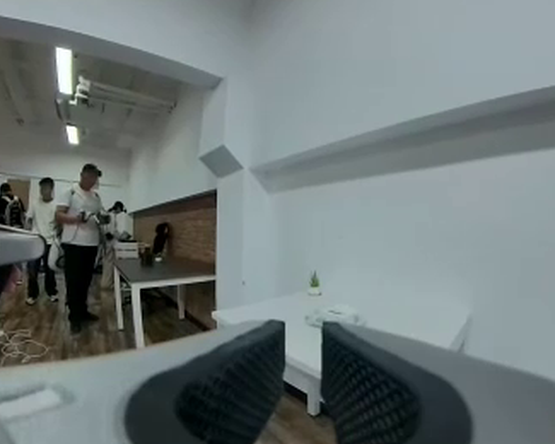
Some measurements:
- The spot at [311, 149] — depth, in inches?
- 49.3 in
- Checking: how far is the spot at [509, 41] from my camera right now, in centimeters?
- 52.8 cm
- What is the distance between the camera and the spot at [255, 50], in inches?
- 68.0 in
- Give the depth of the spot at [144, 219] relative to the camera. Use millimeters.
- 5206 mm
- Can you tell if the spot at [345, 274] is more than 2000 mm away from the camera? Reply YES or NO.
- NO
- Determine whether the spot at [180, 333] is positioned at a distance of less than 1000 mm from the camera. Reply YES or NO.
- NO
